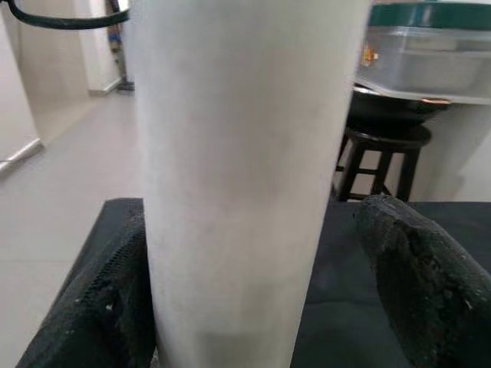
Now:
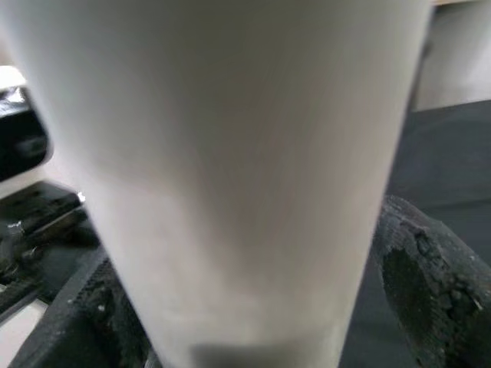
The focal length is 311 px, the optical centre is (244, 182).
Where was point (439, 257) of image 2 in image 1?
on the gripper
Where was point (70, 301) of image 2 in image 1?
on the gripper
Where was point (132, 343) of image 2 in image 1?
on the gripper
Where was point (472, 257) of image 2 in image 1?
on the gripper
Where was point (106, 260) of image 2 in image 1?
on the gripper
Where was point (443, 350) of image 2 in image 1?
on the gripper
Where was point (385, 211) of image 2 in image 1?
on the gripper
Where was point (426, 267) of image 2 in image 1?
on the gripper
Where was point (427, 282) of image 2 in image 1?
on the gripper
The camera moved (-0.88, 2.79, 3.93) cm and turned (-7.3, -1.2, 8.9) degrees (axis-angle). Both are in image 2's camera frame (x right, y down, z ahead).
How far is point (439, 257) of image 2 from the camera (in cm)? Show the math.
Same point in image 1: it moves with the camera, so can't triangulate
Estimated depth ~ 6.2 cm
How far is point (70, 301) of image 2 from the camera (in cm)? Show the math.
Same point in image 1: it moves with the camera, so can't triangulate
Estimated depth ~ 6.0 cm
